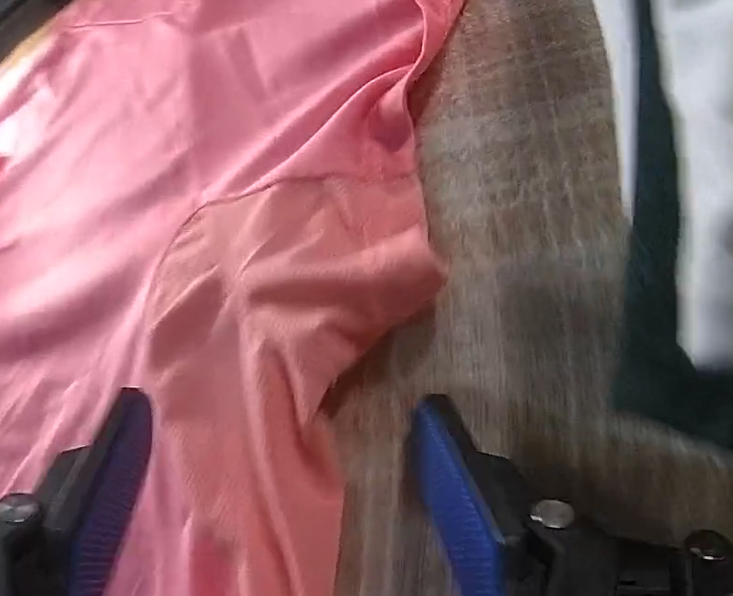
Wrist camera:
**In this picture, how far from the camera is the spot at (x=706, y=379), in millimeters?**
79

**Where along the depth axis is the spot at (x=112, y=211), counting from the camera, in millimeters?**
194

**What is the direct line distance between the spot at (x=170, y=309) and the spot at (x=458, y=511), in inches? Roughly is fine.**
4

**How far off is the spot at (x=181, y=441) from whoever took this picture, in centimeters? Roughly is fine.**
14

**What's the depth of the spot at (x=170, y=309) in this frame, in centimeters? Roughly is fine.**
15

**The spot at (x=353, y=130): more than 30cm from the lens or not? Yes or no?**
No

